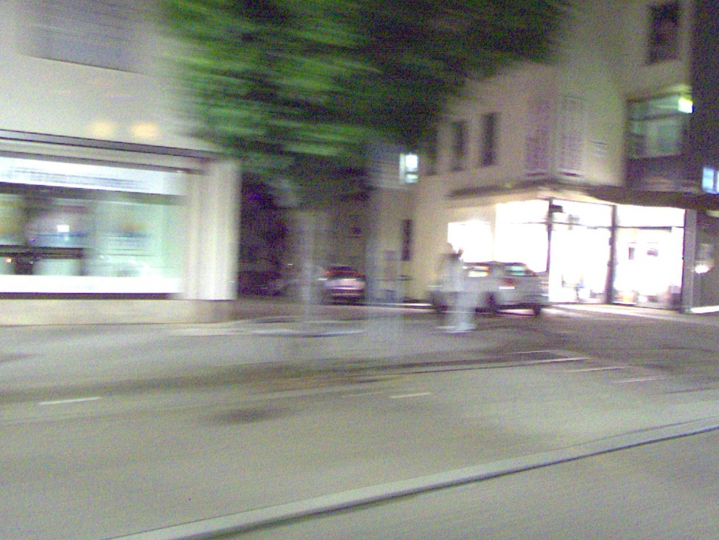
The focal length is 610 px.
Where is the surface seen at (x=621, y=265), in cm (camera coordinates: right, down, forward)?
(962, -17, 2273)

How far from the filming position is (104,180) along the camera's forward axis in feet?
35.1

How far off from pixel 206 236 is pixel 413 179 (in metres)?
17.9

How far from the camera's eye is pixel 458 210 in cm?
2329

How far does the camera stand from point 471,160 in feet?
74.1

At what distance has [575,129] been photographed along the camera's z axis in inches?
770

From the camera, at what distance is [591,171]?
2000cm

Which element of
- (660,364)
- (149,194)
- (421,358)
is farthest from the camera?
(149,194)

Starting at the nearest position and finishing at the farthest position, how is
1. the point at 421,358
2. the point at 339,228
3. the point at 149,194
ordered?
1. the point at 421,358
2. the point at 149,194
3. the point at 339,228

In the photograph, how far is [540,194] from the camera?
64.2 feet

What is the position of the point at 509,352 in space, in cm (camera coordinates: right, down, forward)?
(220, 117, 909)

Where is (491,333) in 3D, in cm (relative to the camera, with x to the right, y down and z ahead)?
(236, 110, 1112)

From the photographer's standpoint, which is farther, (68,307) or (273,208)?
(273,208)

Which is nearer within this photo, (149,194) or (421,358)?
(421,358)

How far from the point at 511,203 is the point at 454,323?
13566 mm

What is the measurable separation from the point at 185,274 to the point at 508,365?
6.28 m

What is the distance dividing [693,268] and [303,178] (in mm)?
15595

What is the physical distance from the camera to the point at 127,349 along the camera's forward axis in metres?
8.12

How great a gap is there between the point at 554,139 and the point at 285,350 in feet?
45.1

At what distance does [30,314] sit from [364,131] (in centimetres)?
712

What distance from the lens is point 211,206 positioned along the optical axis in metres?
11.5

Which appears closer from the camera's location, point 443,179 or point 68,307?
point 68,307

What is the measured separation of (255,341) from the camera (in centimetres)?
923
